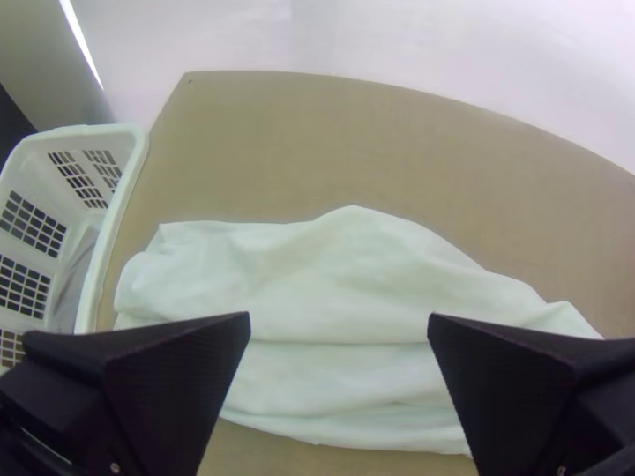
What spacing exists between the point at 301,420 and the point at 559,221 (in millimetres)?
418

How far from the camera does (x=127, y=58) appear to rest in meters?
0.518

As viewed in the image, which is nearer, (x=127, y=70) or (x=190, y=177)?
(x=190, y=177)

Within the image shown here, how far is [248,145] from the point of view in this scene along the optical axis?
1.174 ft

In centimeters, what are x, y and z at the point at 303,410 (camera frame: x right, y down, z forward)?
(-1.3, 14.4, 22.6)

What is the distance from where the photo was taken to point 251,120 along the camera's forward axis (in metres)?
0.374

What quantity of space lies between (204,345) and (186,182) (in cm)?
30.5

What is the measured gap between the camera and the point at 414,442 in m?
0.218

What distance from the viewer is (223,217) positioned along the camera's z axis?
31.9cm

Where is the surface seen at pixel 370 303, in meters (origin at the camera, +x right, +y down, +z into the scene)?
(0.046, 0.057, 0.257)

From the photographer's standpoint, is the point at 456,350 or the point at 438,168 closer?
the point at 456,350

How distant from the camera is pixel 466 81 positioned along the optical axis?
494mm

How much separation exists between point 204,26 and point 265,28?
0.419 feet

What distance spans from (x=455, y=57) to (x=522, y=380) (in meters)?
0.590

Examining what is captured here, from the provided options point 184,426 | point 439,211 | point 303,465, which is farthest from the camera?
point 439,211

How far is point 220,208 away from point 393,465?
324mm

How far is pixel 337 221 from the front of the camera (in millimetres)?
281

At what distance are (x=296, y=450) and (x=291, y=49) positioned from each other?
2.031 ft

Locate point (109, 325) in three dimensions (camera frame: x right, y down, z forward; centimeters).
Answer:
(-23.0, 9.4, 26.7)

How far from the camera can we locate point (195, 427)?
2.66 inches

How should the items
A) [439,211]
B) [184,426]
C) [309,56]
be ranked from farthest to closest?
[309,56], [439,211], [184,426]

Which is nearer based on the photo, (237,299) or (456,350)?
(456,350)

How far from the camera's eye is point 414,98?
0.403 meters
